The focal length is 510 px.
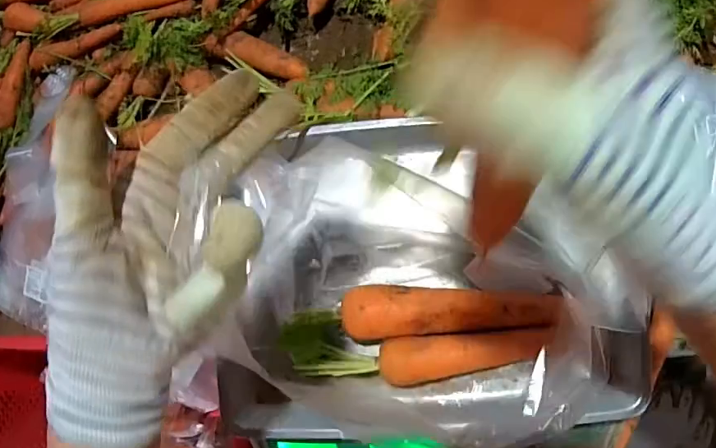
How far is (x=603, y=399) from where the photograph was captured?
0.33 metres

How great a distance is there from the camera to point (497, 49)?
0.11 m

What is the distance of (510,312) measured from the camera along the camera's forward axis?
33.8 centimetres

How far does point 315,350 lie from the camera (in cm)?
35.9

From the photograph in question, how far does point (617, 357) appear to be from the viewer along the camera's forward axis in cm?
34.7

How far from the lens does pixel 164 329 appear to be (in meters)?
0.20

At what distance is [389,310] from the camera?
0.35 m

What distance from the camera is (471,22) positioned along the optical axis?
114 millimetres
